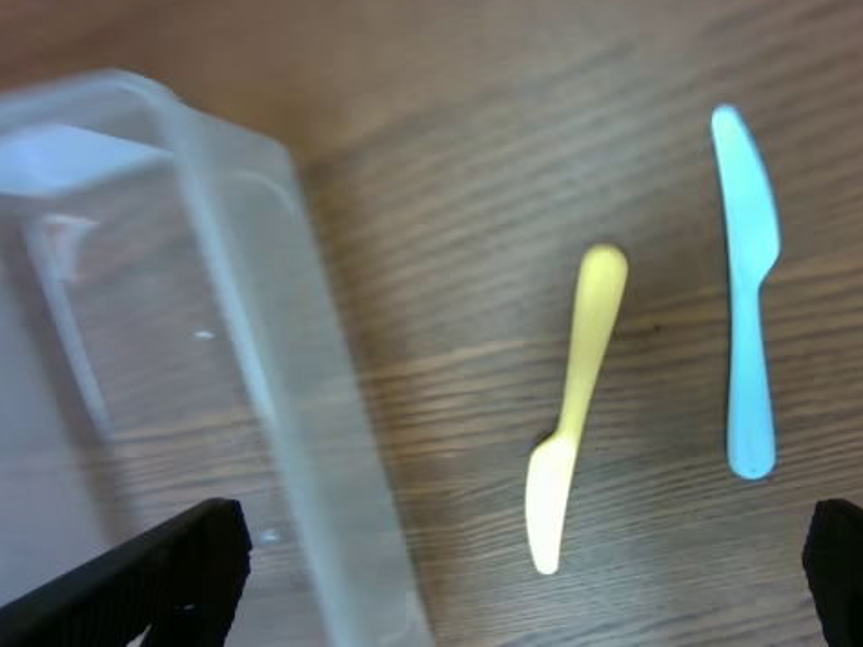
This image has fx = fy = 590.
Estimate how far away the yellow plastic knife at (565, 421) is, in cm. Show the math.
Real size ≈ 16.9 cm
Edges: (533, 558), (608, 244)
Apparent size = √((608 - 533)² + (558 - 244)²) = 323 px
Distance from the camera = focal length · real size / apparent size = 590 · 16.9 / 323 = 30.9 cm
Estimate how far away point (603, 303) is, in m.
0.29
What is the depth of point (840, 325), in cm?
27.4
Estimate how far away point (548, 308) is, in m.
0.29
